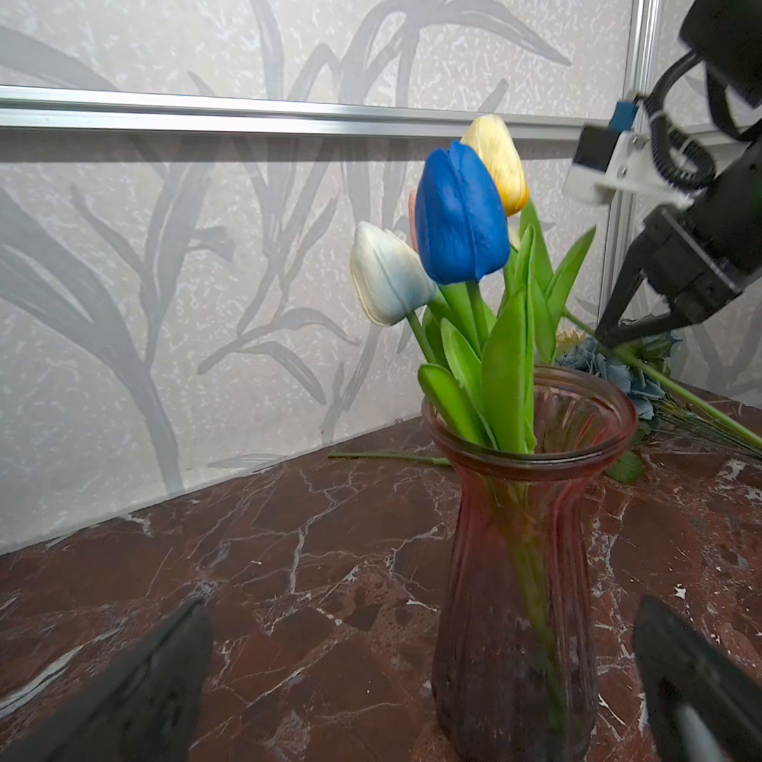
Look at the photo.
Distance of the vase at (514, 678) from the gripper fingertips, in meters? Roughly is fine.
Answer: 0.17 m
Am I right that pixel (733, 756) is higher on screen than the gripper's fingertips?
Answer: no
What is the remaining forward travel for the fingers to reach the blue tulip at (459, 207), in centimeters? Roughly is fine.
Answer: 8 cm
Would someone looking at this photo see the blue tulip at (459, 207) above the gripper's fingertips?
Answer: yes
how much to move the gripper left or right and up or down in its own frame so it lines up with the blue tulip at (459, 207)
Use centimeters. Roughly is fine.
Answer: right 1 cm / up 7 cm
